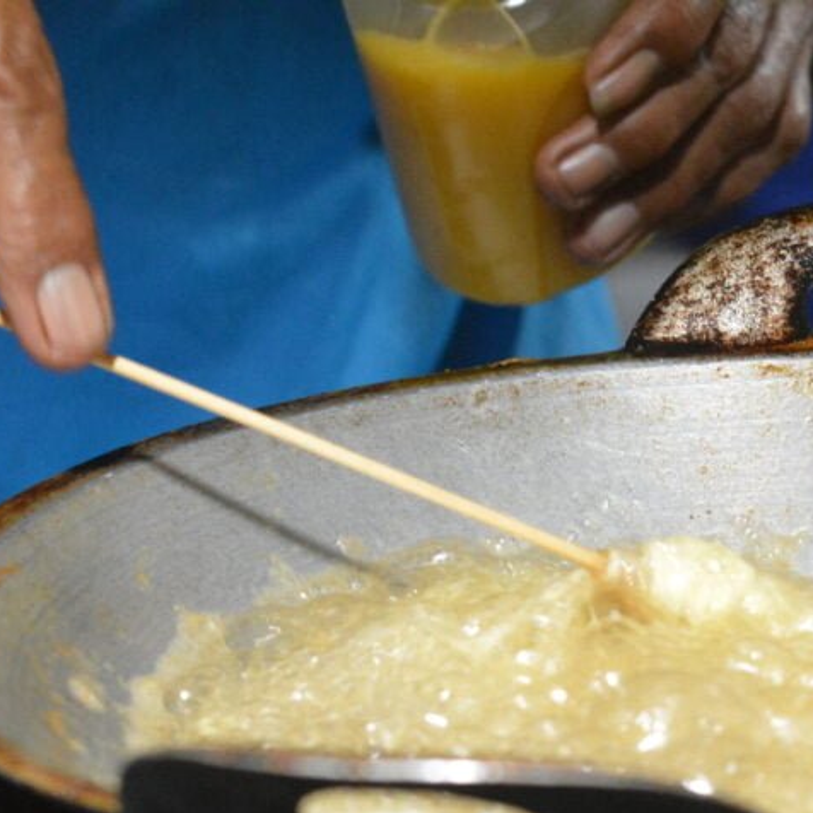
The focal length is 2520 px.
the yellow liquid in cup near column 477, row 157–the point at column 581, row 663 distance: 21.5 centimetres
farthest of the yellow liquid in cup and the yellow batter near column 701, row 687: The yellow liquid in cup
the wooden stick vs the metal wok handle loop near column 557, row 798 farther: The wooden stick
